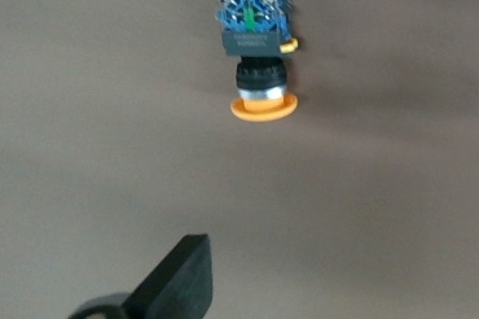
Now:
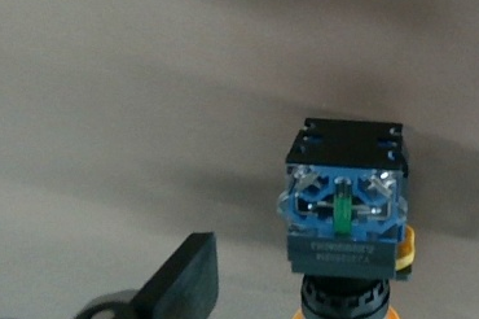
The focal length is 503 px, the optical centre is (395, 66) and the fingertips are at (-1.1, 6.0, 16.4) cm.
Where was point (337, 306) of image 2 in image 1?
[252, 74]
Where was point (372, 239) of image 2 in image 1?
[266, 31]
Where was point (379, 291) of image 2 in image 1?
[277, 69]
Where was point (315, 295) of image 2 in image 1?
[241, 71]
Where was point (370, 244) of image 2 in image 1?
[265, 34]
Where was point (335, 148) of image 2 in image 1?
out of view
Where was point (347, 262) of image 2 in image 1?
[254, 46]
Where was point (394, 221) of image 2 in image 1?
[276, 21]
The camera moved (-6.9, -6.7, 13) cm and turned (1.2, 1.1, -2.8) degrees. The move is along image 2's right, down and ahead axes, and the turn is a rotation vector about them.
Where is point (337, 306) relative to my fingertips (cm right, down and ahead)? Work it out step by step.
Same point in image 1: (252, 74)
Lens distortion: small
Corrected for the turn = (252, 74) rotated by (-1.2, -1.1, 2.8) degrees = (241, 77)
Shift in y = 77 - 306 = -229 px
Pixels from centre = 77 - 66 = 11 px
Depth = (focal length × move down - pixels from centre × move ahead) / shift = (503 × (-6.7) - 11 × 13) / (-229) = (-3370.1 - 143) / (-229) = -3513.1 / (-229) = 15.3 cm
Right of the camera = (x - centre x) × depth / focal length = (337 - 395) × 15.3 / 503 = -1.8 cm
Down from the camera = (y - centre y) × depth / focal length = (306 - 66) × 15.3 / 503 = 7.3 cm
Offset = (right, down, depth) - fingertips = (-1.8, 7.3, 15.3) - (-1.1, 6.0, 16.4) = (-0.7, 1.3, -1.1) cm
Between the fingers? maybe
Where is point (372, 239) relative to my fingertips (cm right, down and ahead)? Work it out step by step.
Same point in image 1: (266, 31)
Lens distortion: small
Corrected for the turn = (266, 31) rotated by (-1.2, -1.1, 2.8) degrees = (257, 35)
Shift in y = 35 - 239 = -204 px
Pixels from centre = 35 - 66 = -31 px
Depth = (focal length × move down - pixels from centre × move ahead) / shift = (503 × (-6.7) - (-31) × 13) / (-204) = (-3370.1 - (-403)) / (-204) = -2967.1 / (-204) = 14.5 cm
Right of the camera = (x - centre x) × depth / focal length = (372 - 395) × 14.5 / 503 = -0.7 cm
Down from the camera = (y - centre y) × depth / focal length = (239 - 66) × 14.5 / 503 = 5.0 cm
Offset = (right, down, depth) - fingertips = (-0.7, 5.0, 14.5) - (-1.1, 6.0, 16.4) = (0.4, -1.0, -1.9) cm
Between the fingers? maybe
